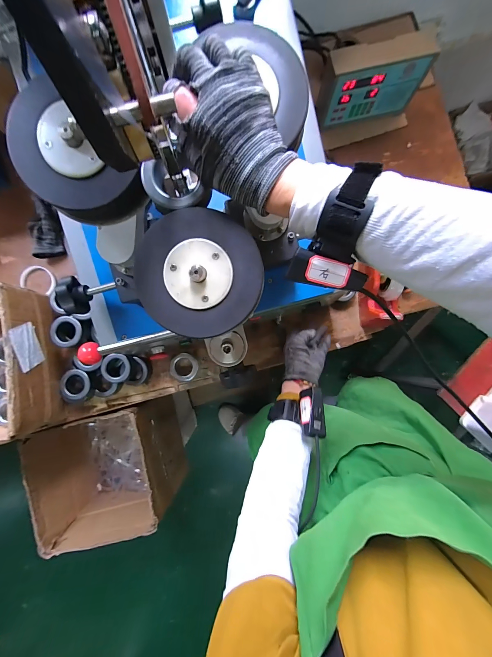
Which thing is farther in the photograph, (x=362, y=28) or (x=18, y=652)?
(x=18, y=652)

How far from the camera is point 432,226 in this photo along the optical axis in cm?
18.6

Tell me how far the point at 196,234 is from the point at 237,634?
0.35 meters

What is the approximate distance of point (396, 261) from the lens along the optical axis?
0.21 m

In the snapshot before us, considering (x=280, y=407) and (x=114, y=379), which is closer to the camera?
(x=280, y=407)

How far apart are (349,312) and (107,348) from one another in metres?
0.56

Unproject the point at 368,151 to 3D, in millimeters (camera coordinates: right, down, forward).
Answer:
(318, -460, 706)

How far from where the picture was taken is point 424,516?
20.4 centimetres

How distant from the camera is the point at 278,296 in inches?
20.11

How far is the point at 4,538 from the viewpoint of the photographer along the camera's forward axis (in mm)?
1425

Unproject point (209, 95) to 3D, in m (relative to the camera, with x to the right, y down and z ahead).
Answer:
(-0.029, -0.185, 0.216)

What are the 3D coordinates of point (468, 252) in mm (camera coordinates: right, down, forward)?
(142, -49, 173)

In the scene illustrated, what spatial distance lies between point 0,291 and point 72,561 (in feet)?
6.08

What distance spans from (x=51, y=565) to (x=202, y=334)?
6.853 feet

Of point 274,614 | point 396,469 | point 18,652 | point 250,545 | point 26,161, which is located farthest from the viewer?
point 18,652

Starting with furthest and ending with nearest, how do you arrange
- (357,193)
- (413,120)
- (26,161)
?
(413,120) > (26,161) > (357,193)

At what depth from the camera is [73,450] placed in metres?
0.84

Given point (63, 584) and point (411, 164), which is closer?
point (411, 164)

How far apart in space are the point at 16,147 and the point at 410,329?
1.24 m

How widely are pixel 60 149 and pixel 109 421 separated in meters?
0.85

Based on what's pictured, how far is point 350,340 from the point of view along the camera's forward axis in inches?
27.00

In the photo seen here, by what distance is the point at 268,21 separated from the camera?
470mm

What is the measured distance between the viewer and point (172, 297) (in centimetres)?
28.1
